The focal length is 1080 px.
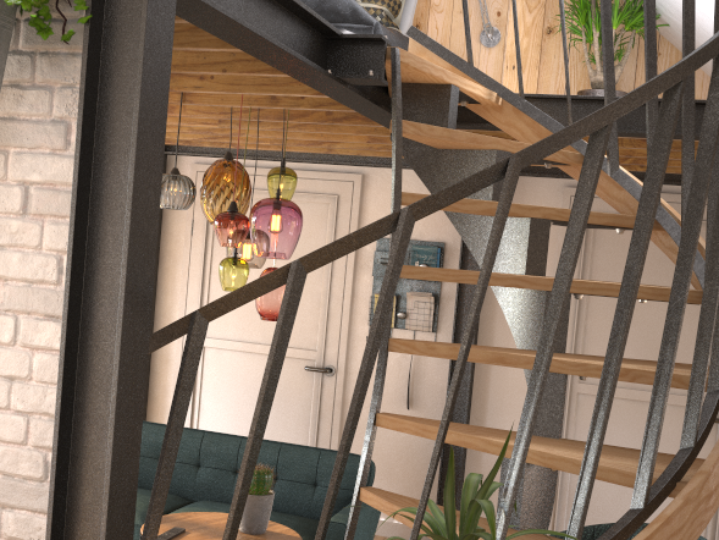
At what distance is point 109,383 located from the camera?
2.20 meters

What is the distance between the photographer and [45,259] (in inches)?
90.0

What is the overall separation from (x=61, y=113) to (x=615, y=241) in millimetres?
4826

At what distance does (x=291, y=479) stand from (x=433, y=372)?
5.26 feet

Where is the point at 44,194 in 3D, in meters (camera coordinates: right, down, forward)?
(-0.68, -0.16, 2.29)

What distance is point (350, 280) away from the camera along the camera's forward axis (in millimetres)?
6987

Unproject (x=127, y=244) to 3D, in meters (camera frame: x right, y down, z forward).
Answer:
(-0.46, -0.05, 2.13)

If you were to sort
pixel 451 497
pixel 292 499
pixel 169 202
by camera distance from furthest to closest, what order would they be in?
pixel 292 499
pixel 169 202
pixel 451 497

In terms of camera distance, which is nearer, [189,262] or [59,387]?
[59,387]

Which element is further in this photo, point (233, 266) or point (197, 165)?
point (197, 165)

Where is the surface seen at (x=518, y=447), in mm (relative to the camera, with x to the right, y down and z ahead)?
(349, 394, 2424)

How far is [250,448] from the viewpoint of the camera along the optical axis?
2343 millimetres

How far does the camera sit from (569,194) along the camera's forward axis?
6.64 metres

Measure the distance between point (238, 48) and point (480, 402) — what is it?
4.26m

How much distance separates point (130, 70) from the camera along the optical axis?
7.19 ft

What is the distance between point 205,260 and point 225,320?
16.8 inches

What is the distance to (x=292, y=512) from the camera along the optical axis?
18.2ft

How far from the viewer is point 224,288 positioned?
4507mm

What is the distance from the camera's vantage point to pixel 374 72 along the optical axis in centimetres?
344

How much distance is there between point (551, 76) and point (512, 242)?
3.25 m

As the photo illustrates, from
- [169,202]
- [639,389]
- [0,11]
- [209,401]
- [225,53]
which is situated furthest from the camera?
[209,401]

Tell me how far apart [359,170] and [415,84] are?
310 cm

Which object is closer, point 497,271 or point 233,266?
point 497,271
